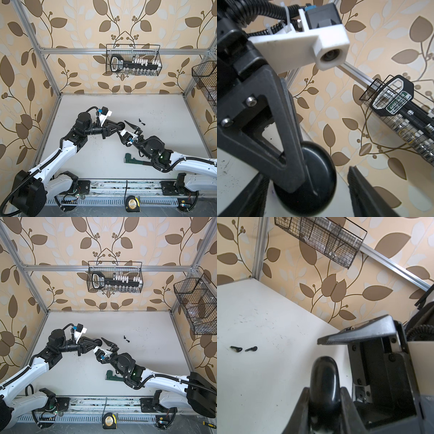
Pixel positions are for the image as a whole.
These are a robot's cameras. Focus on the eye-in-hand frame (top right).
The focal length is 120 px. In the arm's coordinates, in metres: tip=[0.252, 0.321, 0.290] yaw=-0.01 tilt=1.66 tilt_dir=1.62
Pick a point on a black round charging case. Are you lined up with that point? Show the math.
Black round charging case: at (318, 178)
Where the gripper would land if lowered vertically: (307, 174)
Error right in the image ≈ 0.004 m
Error up in the image ≈ -0.007 m
Image right, in the arm's axes = (cos(yaw), sin(yaw)) = (cos(-0.01), sin(-0.01)) = (1.000, -0.010)
Image up, in the arm's axes = (-sin(yaw), cos(yaw)) = (0.010, 1.000)
Move = error right · image right + error up · image up = 0.004 · (1.000, -0.010) + (-0.007) · (0.010, 1.000) = (0.004, -0.007) m
Target = tip + move = (0.252, 0.321) + (0.004, -0.007) = (0.256, 0.314) m
Length of the move = √(0.004² + (-0.007)²) = 0.008 m
Lined up (within 0.02 m)? 0.008 < 0.02, so yes
